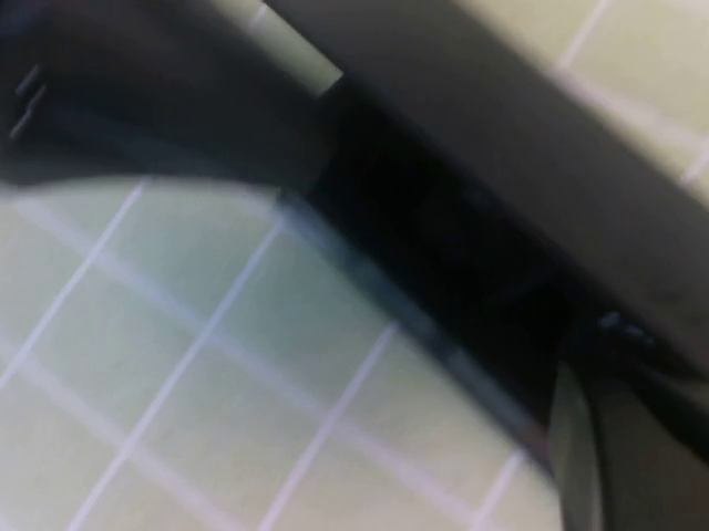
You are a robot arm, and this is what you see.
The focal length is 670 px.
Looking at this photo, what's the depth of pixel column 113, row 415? Looks like 8.3 inches.
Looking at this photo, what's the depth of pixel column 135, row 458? Looks like 8.1 inches.
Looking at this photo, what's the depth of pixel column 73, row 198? Looks like 9.2 inches.
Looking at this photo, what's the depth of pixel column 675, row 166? Looks like 8.0 inches.
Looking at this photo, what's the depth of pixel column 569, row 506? Looks like 4.3 inches.
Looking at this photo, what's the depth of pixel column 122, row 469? Looks like 8.1 inches.
